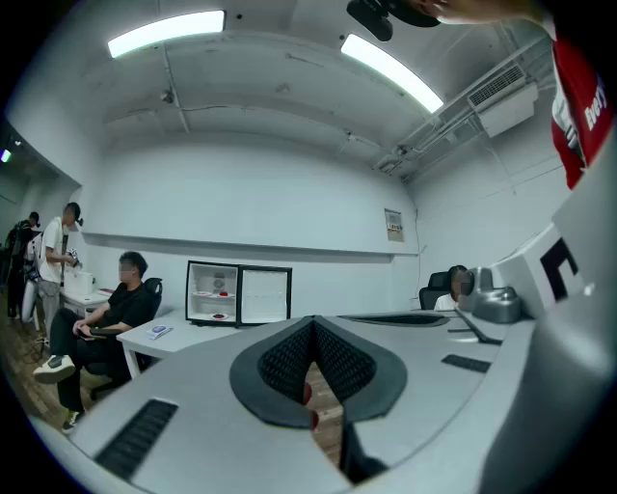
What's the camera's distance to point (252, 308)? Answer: about 1.00 meters
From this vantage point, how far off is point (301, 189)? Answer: about 1.82 meters
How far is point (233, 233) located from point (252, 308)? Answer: about 0.85 meters
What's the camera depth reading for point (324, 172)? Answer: about 1.99 meters
